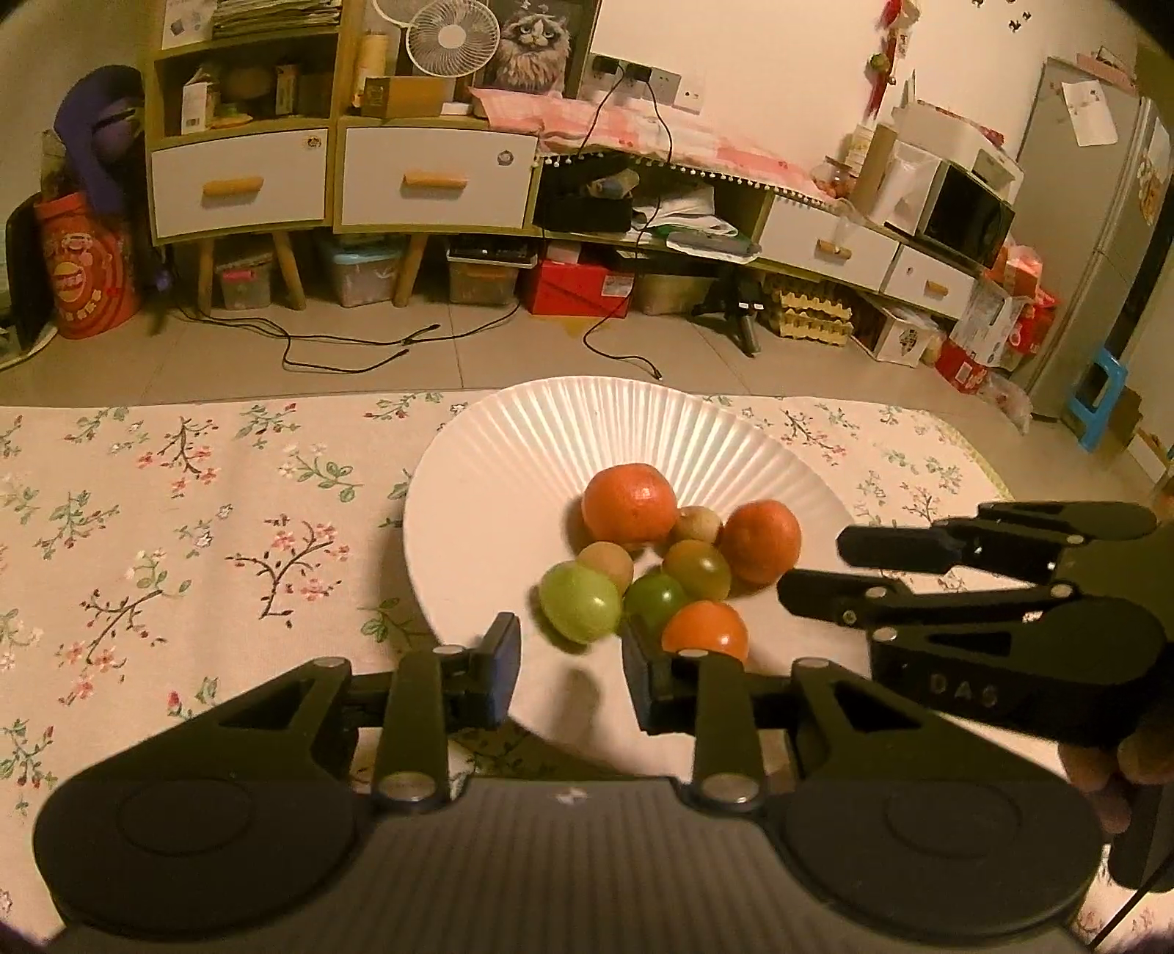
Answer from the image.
- Tell me how far it is between the green fruit at (695, 564) and the glossy green tomato at (580, 601). (Unit: cm) Just the number.
= 6.0
- Of the two, the glossy green tomato at (580, 601) and the green fruit at (695, 564), which is closest to the camera?
= glossy green tomato
- Width of the glossy green tomato at (580, 601) greater than 6 cm?
= No.
- Looking at this photo, what's the depth of the orange tomato at (706, 624)? (Unit: cm) Just the number.
= 18.3
- How far is the white plate from me, looking through this camera? (Unit: cm) Just the number.
= 22.7
